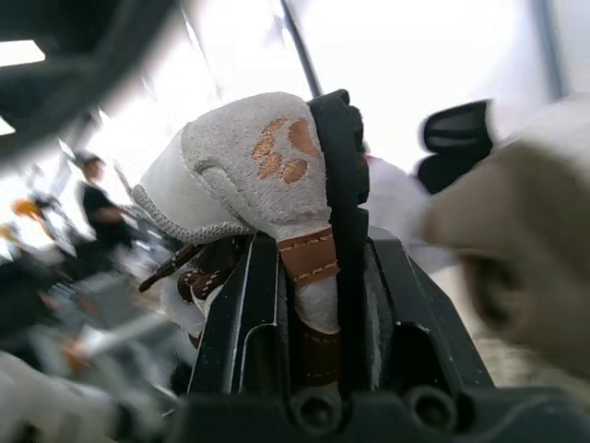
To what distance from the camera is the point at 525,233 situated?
190 millimetres

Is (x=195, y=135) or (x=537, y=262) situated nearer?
(x=195, y=135)

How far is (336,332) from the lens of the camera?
79mm

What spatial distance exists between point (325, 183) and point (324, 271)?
0.064 feet

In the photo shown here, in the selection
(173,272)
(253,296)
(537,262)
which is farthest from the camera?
(537,262)

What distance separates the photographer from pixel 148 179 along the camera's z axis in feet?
0.31

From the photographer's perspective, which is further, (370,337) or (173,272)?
(173,272)

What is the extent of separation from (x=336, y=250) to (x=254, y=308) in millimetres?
24

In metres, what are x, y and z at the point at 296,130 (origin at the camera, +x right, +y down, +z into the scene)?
(0.000, -0.020, 0.079)

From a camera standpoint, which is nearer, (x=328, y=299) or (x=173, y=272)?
(x=328, y=299)

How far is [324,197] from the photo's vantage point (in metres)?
0.08

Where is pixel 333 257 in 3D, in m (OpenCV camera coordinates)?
(0.008, 0.007, 0.076)

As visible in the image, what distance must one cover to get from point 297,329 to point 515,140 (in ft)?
0.66

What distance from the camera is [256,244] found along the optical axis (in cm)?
8.2

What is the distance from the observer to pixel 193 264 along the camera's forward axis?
0.11 metres

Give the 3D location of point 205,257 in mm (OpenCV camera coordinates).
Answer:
(-25, 10, 102)

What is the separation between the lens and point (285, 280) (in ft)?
0.24

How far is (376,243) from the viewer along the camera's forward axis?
79mm

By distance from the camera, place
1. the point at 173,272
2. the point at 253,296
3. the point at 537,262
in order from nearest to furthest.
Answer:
the point at 253,296 → the point at 173,272 → the point at 537,262

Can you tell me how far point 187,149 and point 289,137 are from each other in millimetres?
25

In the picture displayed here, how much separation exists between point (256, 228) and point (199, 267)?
0.03 m

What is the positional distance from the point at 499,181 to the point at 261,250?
179 mm

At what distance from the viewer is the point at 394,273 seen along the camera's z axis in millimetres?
69
